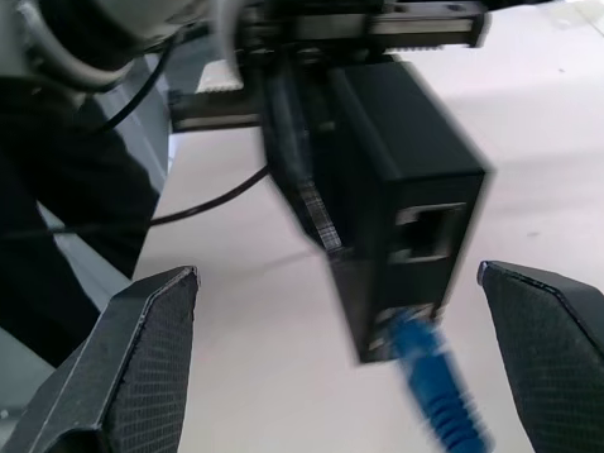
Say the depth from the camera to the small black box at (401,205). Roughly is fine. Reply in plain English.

The depth is 96 millimeters.

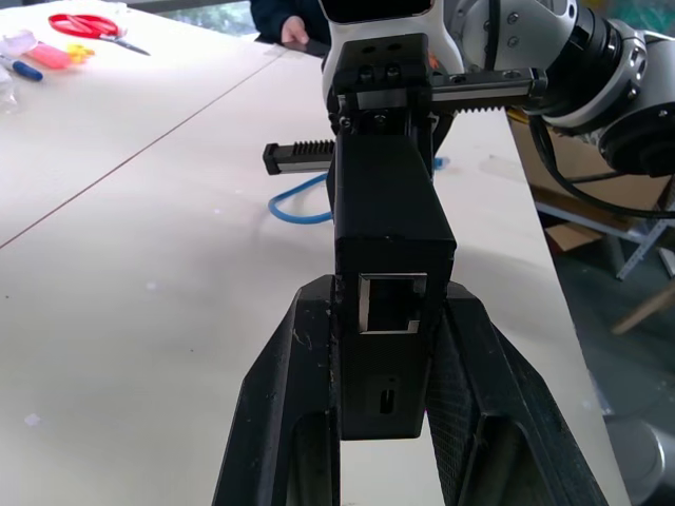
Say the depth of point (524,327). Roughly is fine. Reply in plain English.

The depth is 283 millimeters.

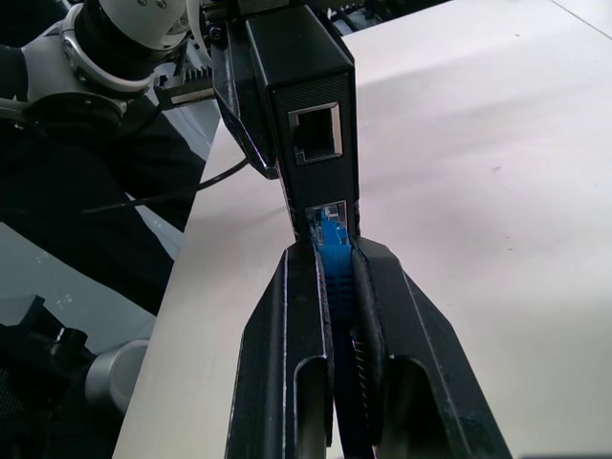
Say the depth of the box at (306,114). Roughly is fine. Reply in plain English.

The depth is 85 millimeters.

